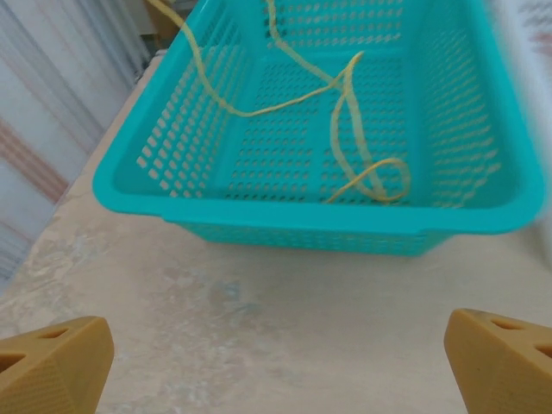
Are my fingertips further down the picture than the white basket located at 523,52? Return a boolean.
True.
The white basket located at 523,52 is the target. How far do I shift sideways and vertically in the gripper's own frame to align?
6.4 in right; 2.6 in up.
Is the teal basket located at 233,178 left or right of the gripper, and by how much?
1.6 in left.
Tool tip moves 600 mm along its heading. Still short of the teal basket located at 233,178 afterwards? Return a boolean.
False
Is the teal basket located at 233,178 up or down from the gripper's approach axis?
Down.
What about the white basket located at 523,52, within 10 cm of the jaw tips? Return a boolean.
False
